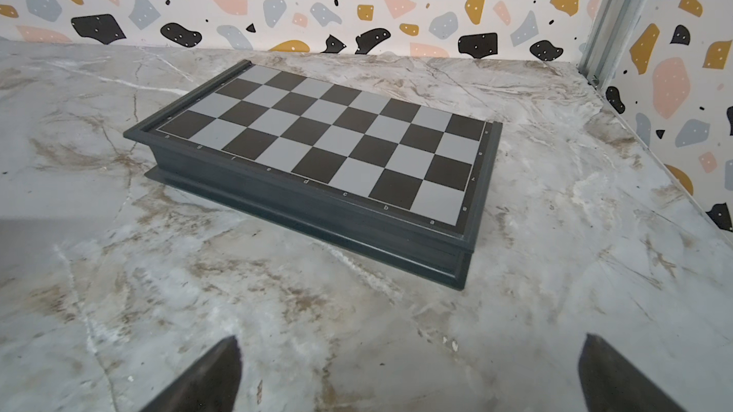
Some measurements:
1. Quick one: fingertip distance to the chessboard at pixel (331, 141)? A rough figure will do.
Roughly 17cm
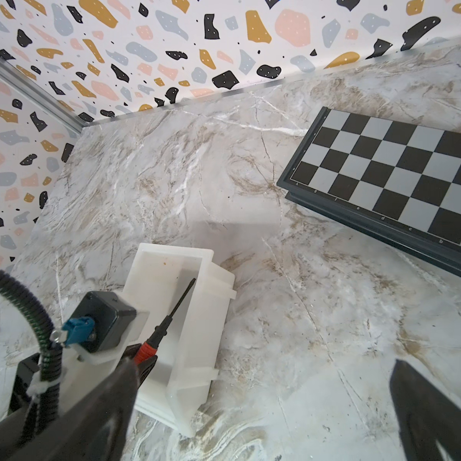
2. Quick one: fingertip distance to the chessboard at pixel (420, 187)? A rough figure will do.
Roughly 25cm
